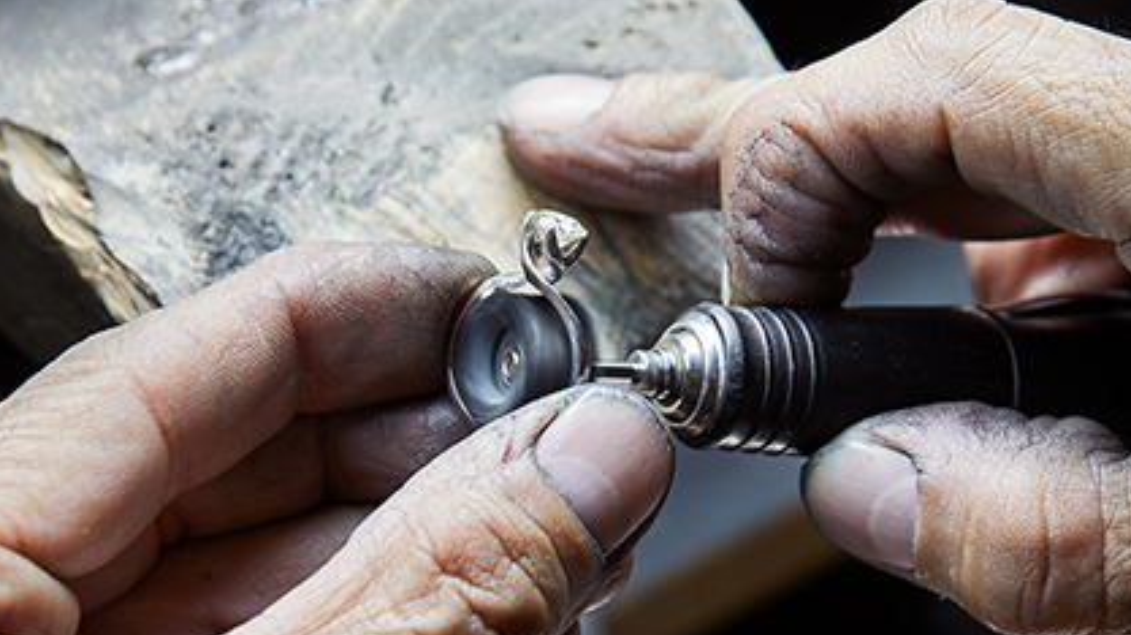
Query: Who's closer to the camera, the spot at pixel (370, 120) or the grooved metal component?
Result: The grooved metal component, by the look of it.
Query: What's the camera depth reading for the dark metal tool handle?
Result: I'd say 302 millimeters.
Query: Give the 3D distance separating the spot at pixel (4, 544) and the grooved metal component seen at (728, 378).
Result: Looks like 99 millimeters.
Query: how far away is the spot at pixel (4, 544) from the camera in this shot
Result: Around 268 millimeters.
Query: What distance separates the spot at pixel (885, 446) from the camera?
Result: 292 millimeters or so.
